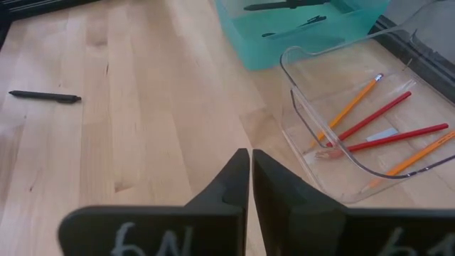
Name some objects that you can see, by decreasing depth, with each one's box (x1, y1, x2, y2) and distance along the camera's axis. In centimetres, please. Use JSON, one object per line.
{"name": "teal plastic bin", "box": [215, 0, 390, 70], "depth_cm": 48.1}
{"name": "black pen", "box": [9, 90, 82, 103], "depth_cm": 38.0}
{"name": "clear plastic bin", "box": [281, 1, 455, 203], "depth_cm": 34.7}
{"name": "orange pencil", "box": [311, 74, 383, 148], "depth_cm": 34.4}
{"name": "red pencil", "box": [326, 91, 412, 146], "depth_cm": 31.7}
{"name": "red pencil", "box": [316, 123, 449, 159], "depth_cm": 29.1}
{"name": "orange pencil", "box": [360, 131, 455, 193], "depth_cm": 27.2}

